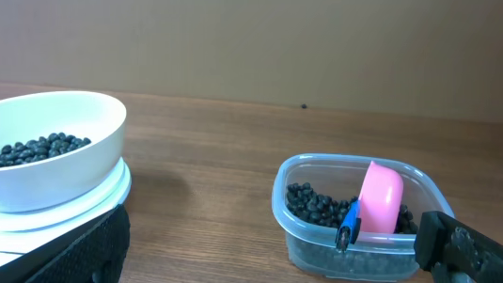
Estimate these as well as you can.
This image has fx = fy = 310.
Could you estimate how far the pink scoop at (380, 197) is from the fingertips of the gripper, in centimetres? 20.6
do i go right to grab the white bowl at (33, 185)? nope
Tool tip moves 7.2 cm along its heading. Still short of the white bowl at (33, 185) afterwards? yep
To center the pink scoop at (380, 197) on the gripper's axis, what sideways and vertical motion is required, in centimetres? right by 9.1 and down by 11.3
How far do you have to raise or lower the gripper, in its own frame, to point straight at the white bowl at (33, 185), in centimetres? down by 9.1
